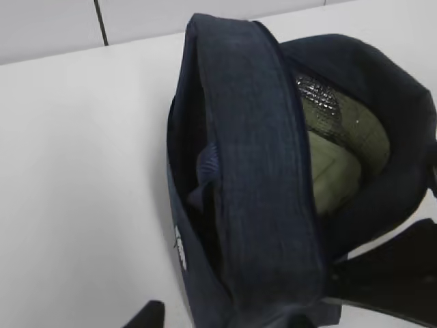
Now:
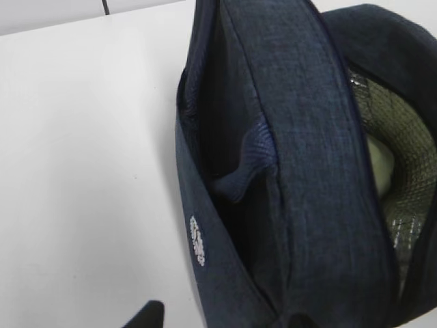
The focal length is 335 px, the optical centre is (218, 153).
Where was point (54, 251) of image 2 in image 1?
[51, 261]
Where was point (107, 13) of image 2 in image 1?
[106, 44]
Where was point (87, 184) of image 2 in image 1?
[83, 200]
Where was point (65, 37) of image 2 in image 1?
[67, 65]
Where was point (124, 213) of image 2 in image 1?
[117, 226]
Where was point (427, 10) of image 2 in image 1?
[401, 41]
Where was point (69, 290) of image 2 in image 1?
[64, 298]
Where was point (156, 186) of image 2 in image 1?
[148, 202]
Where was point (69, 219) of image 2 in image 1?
[65, 232]
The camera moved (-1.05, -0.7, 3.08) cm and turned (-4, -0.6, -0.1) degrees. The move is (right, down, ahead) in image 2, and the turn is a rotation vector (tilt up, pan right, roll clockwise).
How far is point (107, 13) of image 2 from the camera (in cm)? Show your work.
Same point in image 1: (106, 44)
Lens distortion: small
With the camera's turn undone = (106, 44) rotated by (4, 0.6, 0.1) degrees = (107, 18)
Parallax in y = 18 - 13 = 5 px, too small to triangulate
Estimated depth ≈ 50.4 cm
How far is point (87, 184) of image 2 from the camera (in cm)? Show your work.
Same point in image 1: (83, 200)
Lens distortion: small
With the camera's turn undone = (83, 200) rotated by (4, 0.6, 0.1) degrees = (88, 176)
Parallax in y = 176 - 184 = -8 px, too small to triangulate
Estimated depth ≈ 35.5 cm
